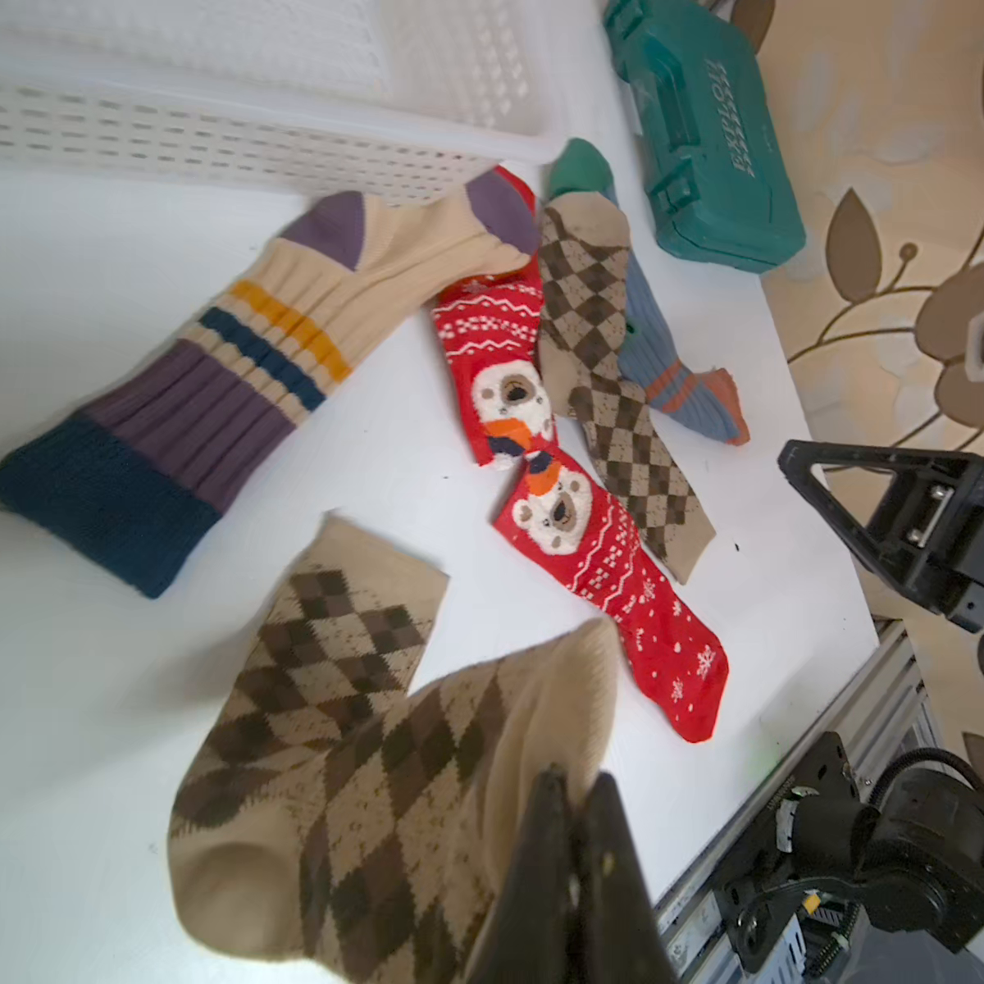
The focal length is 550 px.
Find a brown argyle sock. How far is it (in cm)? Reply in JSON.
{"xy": [585, 237], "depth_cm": 43.8}
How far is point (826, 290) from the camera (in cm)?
63.7
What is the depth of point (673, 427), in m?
0.474
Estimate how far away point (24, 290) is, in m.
0.233
